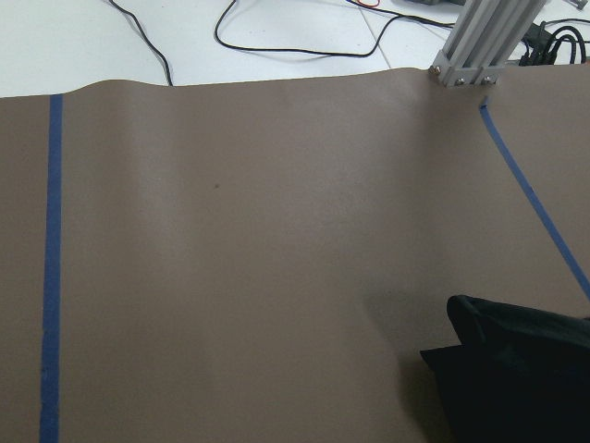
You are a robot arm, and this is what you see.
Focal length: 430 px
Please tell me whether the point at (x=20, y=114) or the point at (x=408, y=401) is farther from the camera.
the point at (x=20, y=114)
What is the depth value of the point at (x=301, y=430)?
10.4 inches
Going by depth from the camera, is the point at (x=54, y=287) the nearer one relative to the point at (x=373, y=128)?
yes
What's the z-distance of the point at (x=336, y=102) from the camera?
16.4 inches
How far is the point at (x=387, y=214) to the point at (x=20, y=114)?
12.4 inches
